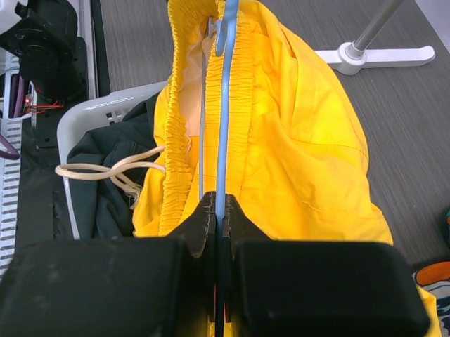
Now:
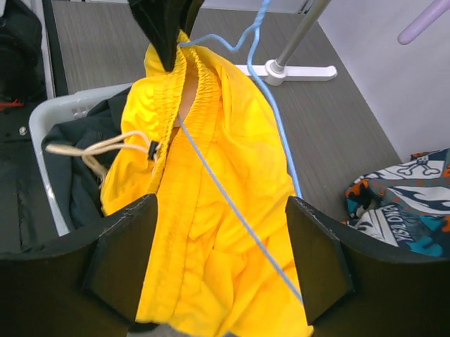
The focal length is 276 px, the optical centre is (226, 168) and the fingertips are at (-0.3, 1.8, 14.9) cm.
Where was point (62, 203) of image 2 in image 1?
[84, 234]
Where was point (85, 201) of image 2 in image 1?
[111, 230]
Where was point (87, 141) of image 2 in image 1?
[118, 153]
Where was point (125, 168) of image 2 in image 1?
[158, 186]
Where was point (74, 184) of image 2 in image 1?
[99, 210]
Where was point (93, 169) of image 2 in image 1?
[123, 188]
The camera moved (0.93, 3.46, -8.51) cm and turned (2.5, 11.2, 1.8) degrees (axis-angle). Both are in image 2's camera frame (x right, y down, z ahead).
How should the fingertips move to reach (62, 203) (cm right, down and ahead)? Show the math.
Match in image 1: (84, 234)
Lens distortion: small
With the camera's turn undone = (84, 234) rotated by (-2.5, -11.2, -1.8) degrees = (7, 263)
Disparity in y = 263 - 203 = 60 px
Pixels from centre = 263 - 168 = 95 px
Depth = (focal length * move down - pixels from centre * move ahead) / disparity = (276 * 3.46 - 95 * (-8.51)) / 60 = (954.96 - (-808.45)) / 60 = 1763.41 / 60 = 29.4 cm
Right of the camera = (x - centre x) * depth / focal length = (62 - 226) * 29.4 / 276 = -17.5 cm
Down from the camera = (y - centre y) * depth / focal length = (203 - 168) * 29.4 / 276 = 3.7 cm
From the fingertips = (right, down, depth) - fingertips = (-17.5, 3.7, 29.4) - (-0.3, 1.8, 14.9) = (-17.2, 1.9, 14.5) cm
Between the fingers? no
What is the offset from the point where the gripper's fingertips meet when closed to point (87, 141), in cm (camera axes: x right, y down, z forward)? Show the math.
Match in image 1: (118, 153)
Lens distortion: small
With the camera's turn undone = (118, 153) rotated by (-2.5, -11.2, -1.8) degrees = (50, 169)
Disparity in x = 50 - 87 = -37 px
Pixels from centre = 50 - 226 = -176 px
Depth = (focal length * move right - pixels from centre * move ahead) / disparity = (276 * 0.93 - (-176) * (-8.51)) / (-37) = (256.68 - 1497.76) / (-37) = -1241.08 / (-37) = 33.5 cm
Right of the camera = (x - centre x) * depth / focal length = (87 - 226) * 33.5 / 276 = -16.9 cm
Down from the camera = (y - centre y) * depth / focal length = (141 - 168) * 33.5 / 276 = -3.3 cm
From the fingertips = (right, down, depth) - fingertips = (-16.9, -3.3, 33.5) - (-0.3, 1.8, 14.9) = (-16.6, -5.1, 18.6) cm
Between the fingers? no
